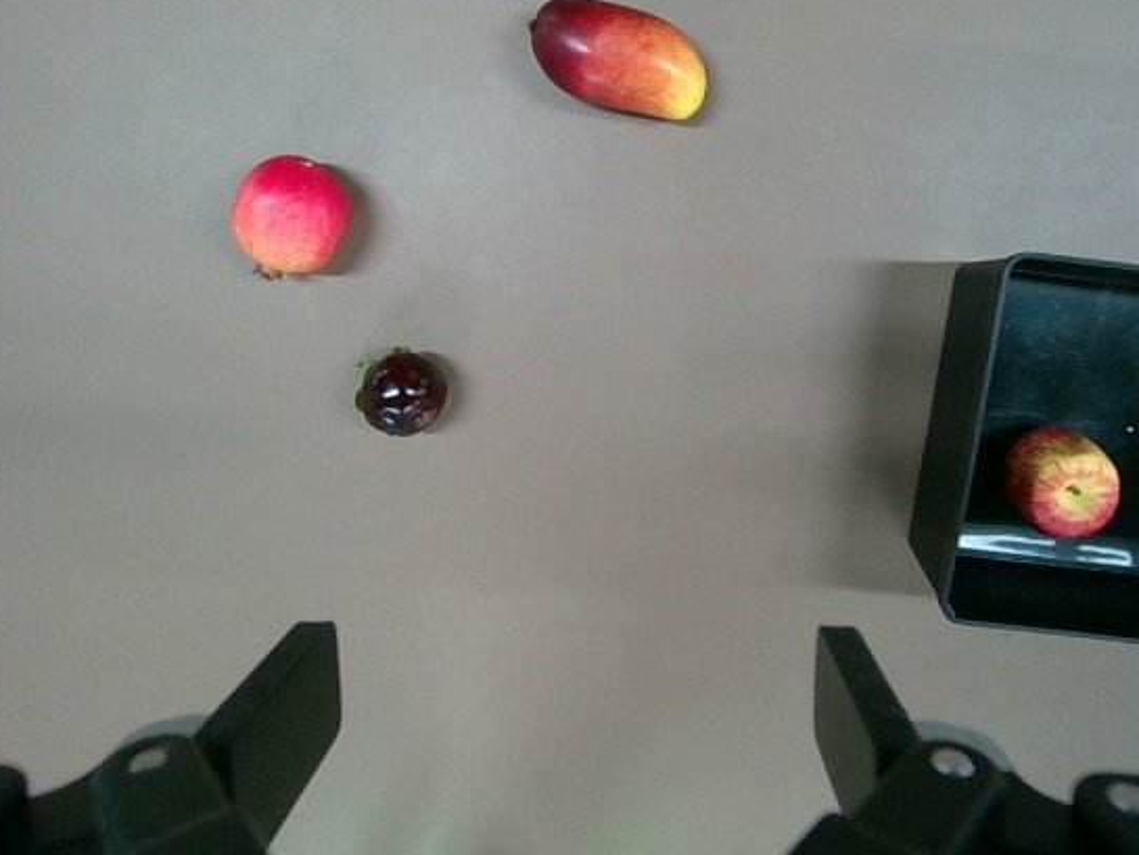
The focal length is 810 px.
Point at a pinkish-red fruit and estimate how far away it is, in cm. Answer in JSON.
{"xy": [293, 214], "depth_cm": 52.4}
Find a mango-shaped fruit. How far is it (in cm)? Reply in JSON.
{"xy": [617, 57], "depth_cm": 51.4}
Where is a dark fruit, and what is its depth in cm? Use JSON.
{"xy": [402, 391], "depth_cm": 56.2}
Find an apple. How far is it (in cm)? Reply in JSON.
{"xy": [1060, 483], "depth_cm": 54.2}
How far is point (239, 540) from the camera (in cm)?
63.3
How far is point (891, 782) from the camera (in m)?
0.102
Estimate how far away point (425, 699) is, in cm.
65.2
